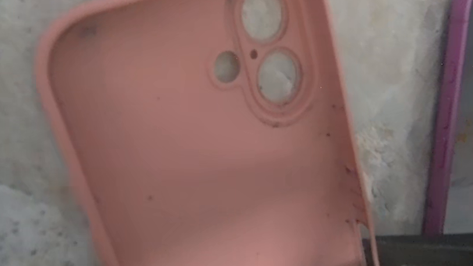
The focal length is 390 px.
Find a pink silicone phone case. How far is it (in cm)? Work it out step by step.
Position in the image: (217, 184)
Endpoints: (91, 230), (359, 175)
Size in pixels = sqrt((359 - 91)^2 + (230 - 175)^2) = 274 px
Physical size: about 8.3 cm
Depth = focal length * physical size / size in pixels = 390 * 8.3 / 274 = 11.8 cm
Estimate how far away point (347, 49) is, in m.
0.130
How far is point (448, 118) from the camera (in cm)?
14.9
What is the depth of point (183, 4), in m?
0.100
